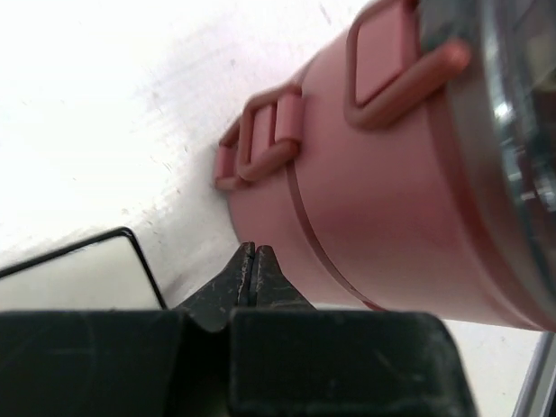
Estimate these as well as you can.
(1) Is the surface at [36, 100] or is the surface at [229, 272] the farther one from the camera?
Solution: The surface at [36, 100]
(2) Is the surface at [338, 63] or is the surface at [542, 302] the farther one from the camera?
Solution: The surface at [338, 63]
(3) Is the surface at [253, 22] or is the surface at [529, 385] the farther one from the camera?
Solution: The surface at [529, 385]
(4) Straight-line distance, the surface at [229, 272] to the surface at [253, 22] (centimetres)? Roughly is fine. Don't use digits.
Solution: Nineteen centimetres
